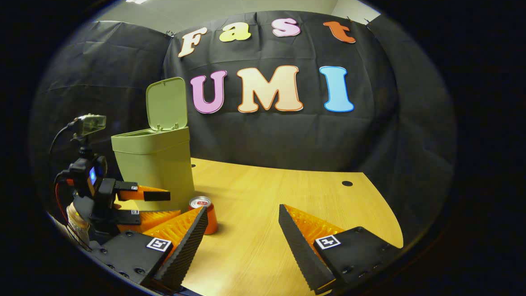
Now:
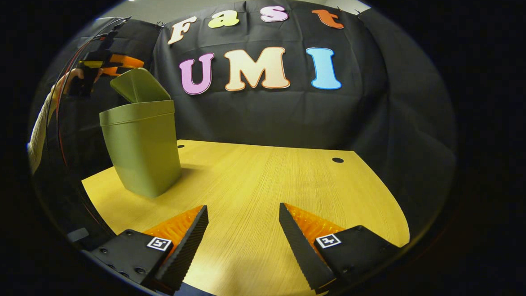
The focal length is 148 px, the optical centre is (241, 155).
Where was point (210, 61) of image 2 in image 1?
[222, 79]
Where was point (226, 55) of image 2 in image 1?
[238, 73]
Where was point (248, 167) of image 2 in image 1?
[261, 193]
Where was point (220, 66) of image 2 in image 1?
[233, 84]
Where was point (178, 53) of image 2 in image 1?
[189, 67]
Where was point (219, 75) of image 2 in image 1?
[231, 94]
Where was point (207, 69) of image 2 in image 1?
[219, 87]
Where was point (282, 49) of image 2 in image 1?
[296, 68]
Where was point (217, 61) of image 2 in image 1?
[230, 79]
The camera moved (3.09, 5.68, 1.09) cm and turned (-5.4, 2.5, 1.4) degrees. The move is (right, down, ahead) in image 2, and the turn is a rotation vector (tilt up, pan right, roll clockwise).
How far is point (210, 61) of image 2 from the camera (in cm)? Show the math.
Same point in image 1: (222, 79)
Lens distortion: too large to triangulate
Depth by eye ≈ 71.7 cm
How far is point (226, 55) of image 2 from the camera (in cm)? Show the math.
Same point in image 1: (238, 73)
Lens distortion: too large to triangulate
Depth by eye ≈ 67.4 cm
